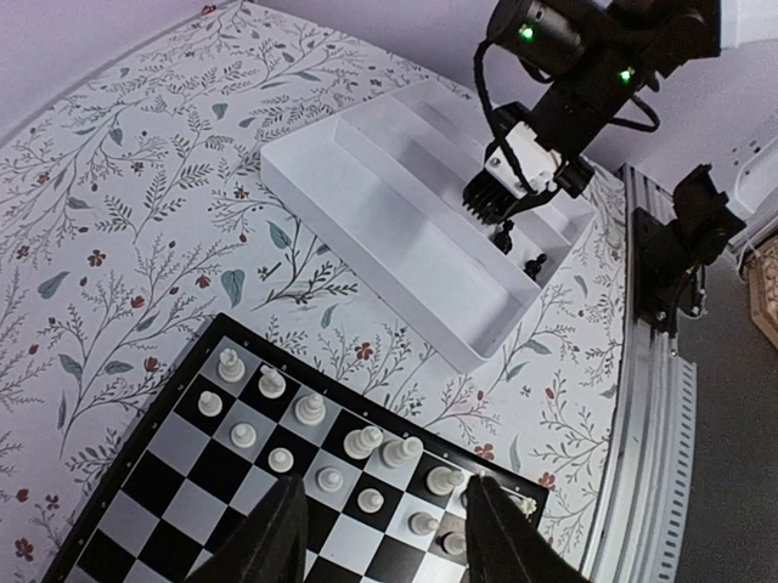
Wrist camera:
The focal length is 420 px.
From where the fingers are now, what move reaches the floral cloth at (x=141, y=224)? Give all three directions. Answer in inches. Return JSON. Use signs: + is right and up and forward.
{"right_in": -8.4, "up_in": 0.0, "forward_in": 9.6}
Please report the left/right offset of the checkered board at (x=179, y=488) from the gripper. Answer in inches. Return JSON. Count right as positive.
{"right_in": -5.0}
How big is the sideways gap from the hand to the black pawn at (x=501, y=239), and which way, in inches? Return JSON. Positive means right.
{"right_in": 4.4}
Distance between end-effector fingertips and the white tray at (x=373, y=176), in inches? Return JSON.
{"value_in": 13.8}
